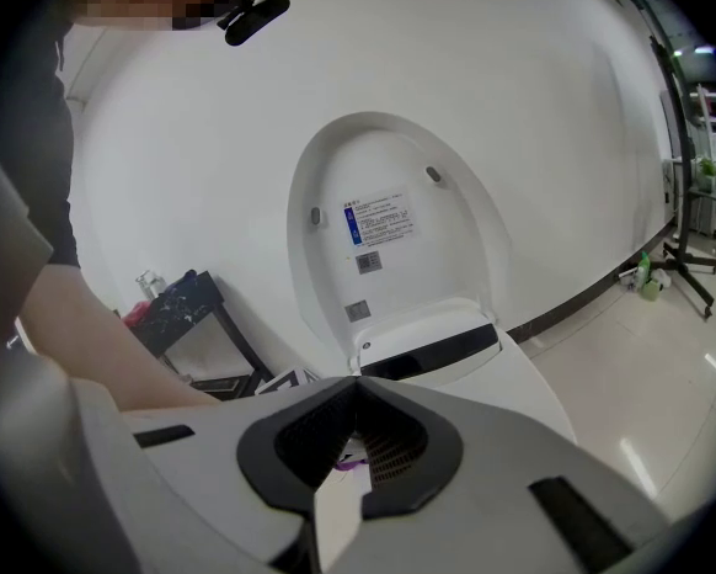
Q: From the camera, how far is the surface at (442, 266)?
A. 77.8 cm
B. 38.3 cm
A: B
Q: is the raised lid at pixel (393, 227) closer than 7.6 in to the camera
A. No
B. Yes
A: A
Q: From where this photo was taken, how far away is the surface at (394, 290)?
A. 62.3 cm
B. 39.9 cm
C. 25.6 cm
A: B
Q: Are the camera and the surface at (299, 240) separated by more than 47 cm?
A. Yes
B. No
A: B
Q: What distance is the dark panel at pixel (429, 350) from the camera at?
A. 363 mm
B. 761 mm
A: A
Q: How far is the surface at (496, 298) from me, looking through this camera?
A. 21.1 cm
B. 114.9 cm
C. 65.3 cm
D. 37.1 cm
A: D
